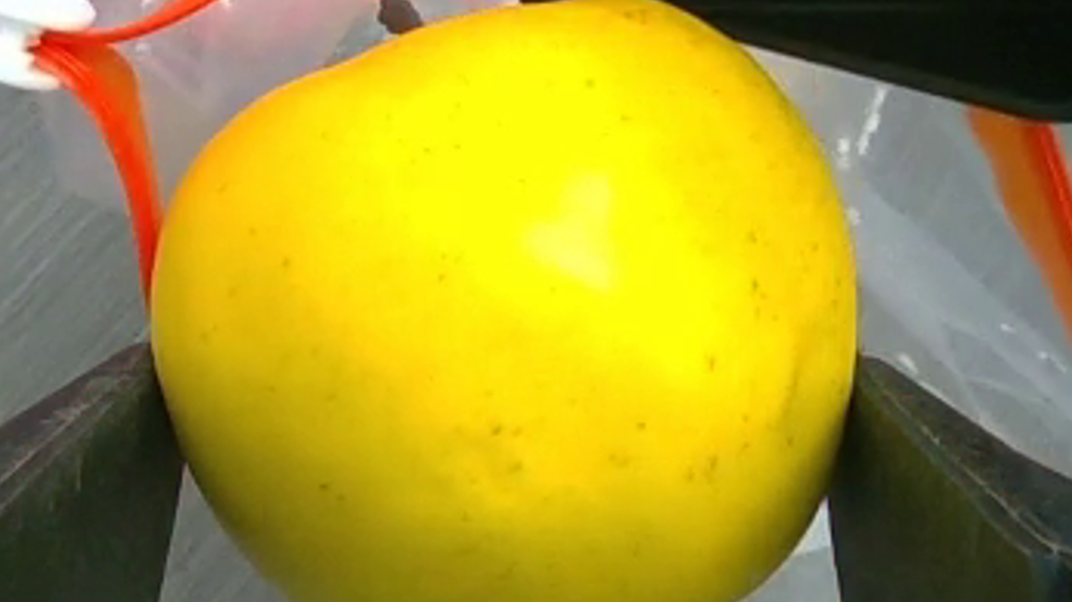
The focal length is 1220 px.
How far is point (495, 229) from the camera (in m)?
0.11
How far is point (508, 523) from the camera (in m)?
0.11
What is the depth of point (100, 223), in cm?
35.4
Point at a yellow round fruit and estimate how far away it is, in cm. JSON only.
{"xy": [505, 282], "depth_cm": 10.6}
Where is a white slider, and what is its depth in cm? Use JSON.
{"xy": [4, 4], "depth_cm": 12.3}
